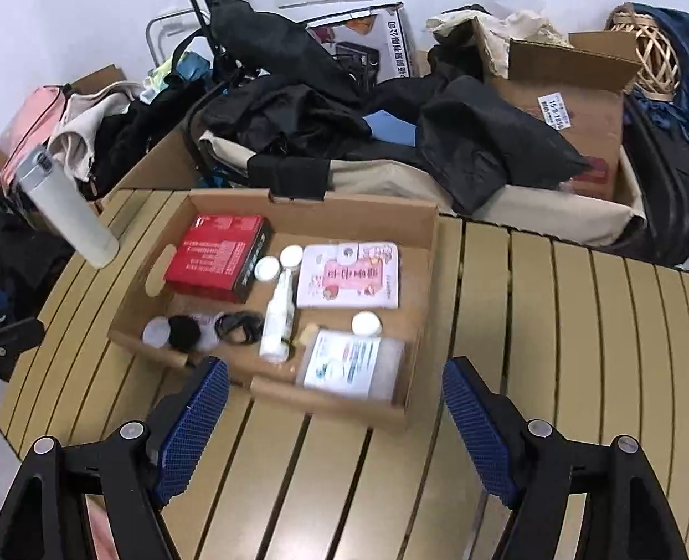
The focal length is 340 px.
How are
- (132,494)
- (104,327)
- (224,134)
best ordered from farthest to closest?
(224,134) → (104,327) → (132,494)

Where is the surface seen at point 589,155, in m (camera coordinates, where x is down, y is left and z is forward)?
(-0.195, -0.396, 0.417)

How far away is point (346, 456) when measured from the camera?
281 millimetres

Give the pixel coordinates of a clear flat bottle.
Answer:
(350, 362)

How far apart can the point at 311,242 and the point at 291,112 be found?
23.3 cm

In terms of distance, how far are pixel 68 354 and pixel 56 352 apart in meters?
0.037

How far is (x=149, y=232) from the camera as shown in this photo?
0.481 m

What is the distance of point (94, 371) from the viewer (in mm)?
356

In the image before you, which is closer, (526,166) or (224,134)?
(526,166)

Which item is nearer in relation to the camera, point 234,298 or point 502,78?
point 234,298

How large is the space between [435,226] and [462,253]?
0.277ft

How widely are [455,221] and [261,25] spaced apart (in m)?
0.568

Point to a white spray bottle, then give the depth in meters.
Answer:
(278, 320), 0.333 meters

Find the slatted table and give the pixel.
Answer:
(591, 315)

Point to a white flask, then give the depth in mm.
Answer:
[65, 210], 358 mm

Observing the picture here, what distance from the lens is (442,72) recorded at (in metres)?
0.547

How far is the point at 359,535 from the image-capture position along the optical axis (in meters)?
0.238

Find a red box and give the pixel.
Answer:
(217, 257)

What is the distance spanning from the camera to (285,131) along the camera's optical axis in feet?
1.589

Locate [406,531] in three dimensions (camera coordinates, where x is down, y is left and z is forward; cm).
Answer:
(22.0, -5.6, 23.5)

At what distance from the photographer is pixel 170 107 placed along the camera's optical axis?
24.18 inches

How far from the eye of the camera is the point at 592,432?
0.810ft

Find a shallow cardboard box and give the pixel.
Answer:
(431, 248)
